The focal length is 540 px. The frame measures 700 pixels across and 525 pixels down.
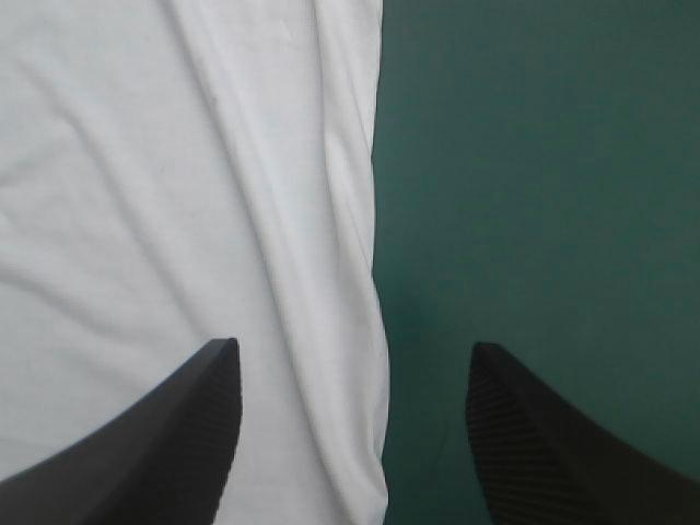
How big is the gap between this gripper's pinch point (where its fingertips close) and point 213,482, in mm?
36

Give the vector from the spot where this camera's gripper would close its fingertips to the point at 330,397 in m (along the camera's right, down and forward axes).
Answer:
(-0.012, 0.059, 0.185)

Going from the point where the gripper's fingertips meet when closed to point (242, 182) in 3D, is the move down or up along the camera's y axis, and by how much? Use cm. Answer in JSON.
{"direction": "up", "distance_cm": 6.5}

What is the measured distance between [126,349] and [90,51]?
7.49 inches

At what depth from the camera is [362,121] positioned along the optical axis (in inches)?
13.16

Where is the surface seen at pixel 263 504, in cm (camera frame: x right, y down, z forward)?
(-4.9, 15.3, 31.1)

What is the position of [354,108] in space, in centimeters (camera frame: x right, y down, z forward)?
(0.4, -7.9, 33.2)

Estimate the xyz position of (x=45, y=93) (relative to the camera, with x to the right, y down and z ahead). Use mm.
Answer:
(-193, -92, 348)

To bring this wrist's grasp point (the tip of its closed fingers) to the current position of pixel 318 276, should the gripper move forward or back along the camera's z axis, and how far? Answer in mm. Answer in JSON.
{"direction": "forward", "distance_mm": 198}

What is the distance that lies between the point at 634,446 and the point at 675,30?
9.68 inches

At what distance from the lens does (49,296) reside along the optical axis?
1.081 feet

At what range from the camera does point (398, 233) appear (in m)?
0.325

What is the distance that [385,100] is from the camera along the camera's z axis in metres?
0.335

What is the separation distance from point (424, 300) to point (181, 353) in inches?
5.83

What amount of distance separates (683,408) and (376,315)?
17.8 centimetres

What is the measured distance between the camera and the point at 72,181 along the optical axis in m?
0.339

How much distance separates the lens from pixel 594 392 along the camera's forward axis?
0.308m

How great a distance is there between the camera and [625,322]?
31.1cm

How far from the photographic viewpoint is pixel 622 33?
33.0cm

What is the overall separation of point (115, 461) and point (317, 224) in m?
0.256

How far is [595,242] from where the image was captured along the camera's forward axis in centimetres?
31.7

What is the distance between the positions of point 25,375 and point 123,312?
0.224 ft
